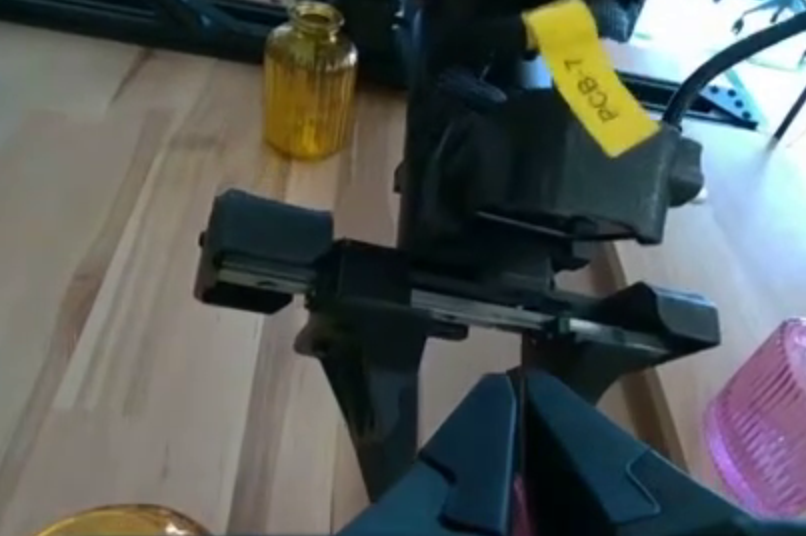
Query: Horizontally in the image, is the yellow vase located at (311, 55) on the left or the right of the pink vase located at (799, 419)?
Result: Left.
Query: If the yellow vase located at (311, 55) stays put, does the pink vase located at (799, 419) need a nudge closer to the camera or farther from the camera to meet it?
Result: Farther.
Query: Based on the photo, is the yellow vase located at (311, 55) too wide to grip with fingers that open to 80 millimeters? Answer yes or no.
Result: No.
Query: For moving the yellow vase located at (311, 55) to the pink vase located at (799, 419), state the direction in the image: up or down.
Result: Down.
